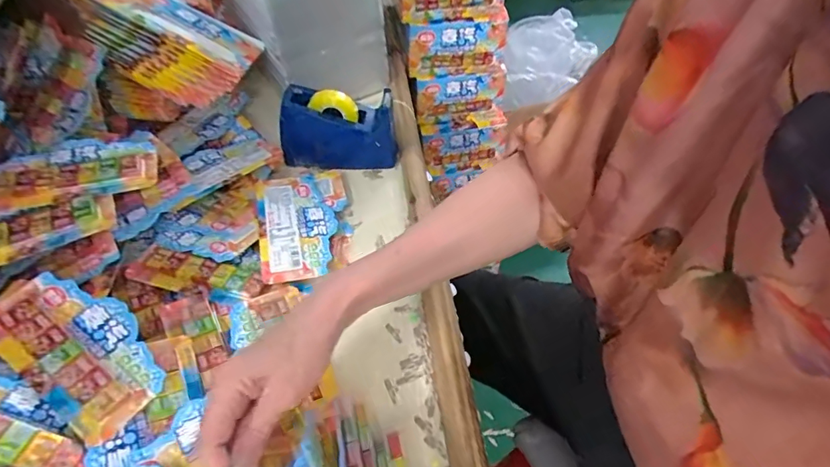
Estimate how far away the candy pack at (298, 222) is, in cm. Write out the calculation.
Opposite edges: (298, 176), (298, 281)
Actual span: about 11.1 cm
Span in pixels = 281 - 176 = 105 px
Focal length: about 470 px
Distance = focal length * actual span / span in pixels = 470 * 11.1 / 105 = 49.7 cm
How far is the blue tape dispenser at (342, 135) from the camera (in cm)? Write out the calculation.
Opposite edges: (279, 125), (393, 125)
Actual span: about 13.5 cm
Span in pixels = 393 - 279 = 114 px
Distance = focal length * actual span / span in pixels = 470 * 13.5 / 114 = 55.7 cm
